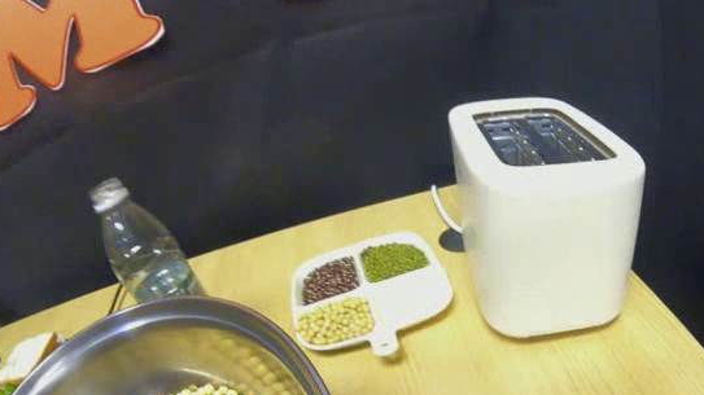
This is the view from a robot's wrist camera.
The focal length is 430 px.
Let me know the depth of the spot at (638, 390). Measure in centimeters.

Around 20.7cm

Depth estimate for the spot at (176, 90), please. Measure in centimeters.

Around 57.2cm

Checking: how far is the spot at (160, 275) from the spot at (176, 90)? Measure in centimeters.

Around 38.6cm

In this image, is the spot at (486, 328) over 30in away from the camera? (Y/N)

N

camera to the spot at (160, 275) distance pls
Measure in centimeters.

Around 30.4cm

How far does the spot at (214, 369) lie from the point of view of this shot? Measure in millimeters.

Around 216mm

